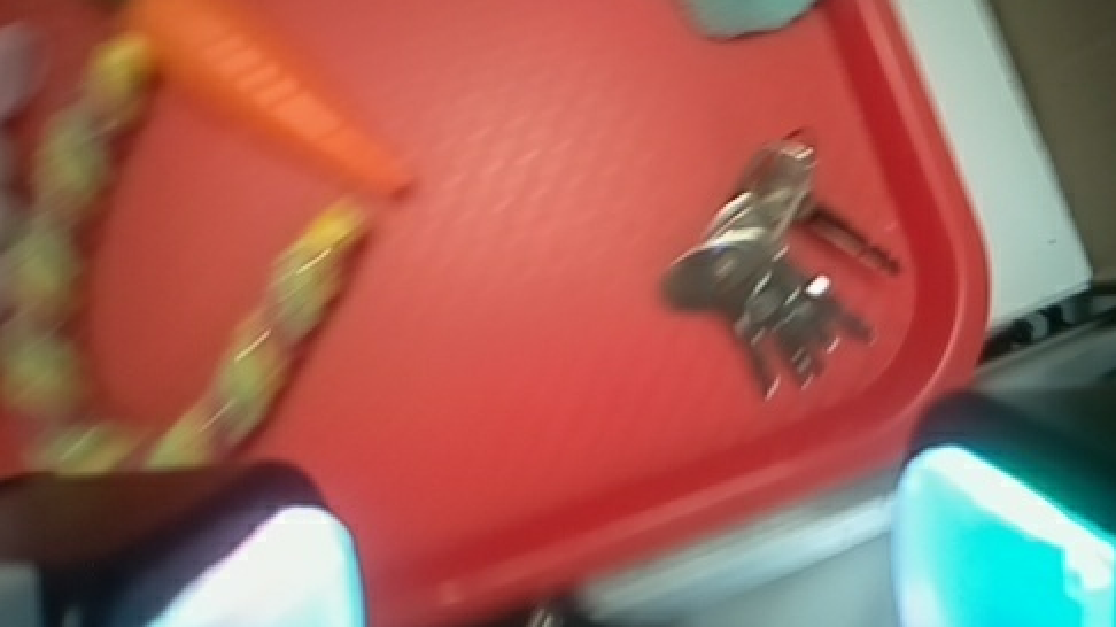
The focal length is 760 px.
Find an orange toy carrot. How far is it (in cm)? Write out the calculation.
Position in the image: (219, 51)
Endpoints: (197, 95), (269, 23)
Size in the image = √((269 - 197)² + (95 - 23)²) = 102 px
True size ≈ 3.0 cm
Distance from the camera = focal length × true size / size in the image = 760 × 3.0 / 102 = 22.4 cm
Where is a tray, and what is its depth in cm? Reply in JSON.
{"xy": [515, 426], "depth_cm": 22.1}
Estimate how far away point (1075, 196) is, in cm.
24.0
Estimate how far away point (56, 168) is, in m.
0.216
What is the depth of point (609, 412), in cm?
22.4
